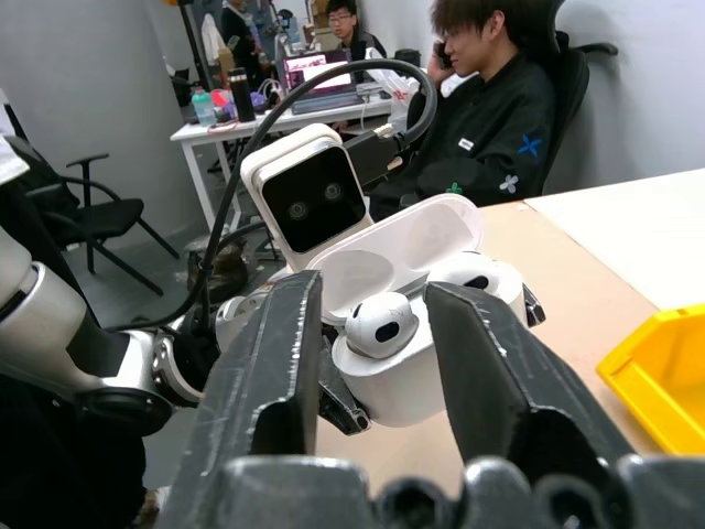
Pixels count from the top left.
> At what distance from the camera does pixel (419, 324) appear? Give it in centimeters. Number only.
13.7
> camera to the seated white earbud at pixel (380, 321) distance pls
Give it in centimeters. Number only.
13.0
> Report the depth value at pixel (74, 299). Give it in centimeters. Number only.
30.2
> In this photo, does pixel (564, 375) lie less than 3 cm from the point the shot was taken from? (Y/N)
N
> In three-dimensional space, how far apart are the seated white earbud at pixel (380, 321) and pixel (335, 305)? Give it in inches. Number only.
1.2
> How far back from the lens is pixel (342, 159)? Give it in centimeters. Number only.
18.4
